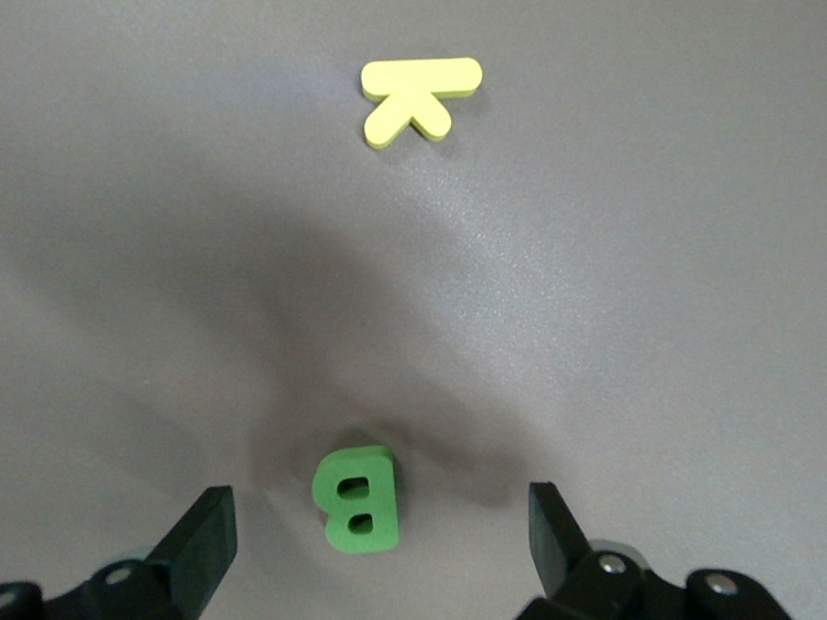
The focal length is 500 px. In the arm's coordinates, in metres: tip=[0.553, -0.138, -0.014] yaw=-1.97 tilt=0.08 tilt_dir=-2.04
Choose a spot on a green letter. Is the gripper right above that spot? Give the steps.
Green letter: pixel (354, 487)
Going straight down, the gripper lands at: (383, 494)
Gap right in the image ≈ -0.009 m
Gap up in the image ≈ 0.008 m
Image right, in the arm's axes = (cos(yaw), sin(yaw)) = (cos(-1.97), sin(-1.97)) = (-0.389, -0.921)
Image up, in the arm's axes = (-sin(yaw), cos(yaw)) = (0.921, -0.389)
Move = gap right · image right + gap up · image up = -0.009 · (-0.389, -0.921) + 0.008 · (0.921, -0.389) = (0.011, 0.005) m
New position = tip + move = (0.553, -0.138) + (0.011, 0.005) = (0.564, -0.133) m
Distance to move = √(0.011² + 0.005²) = 0.012 m
Lined up (within 0.02 m)? 0.012 < 0.02, so yes
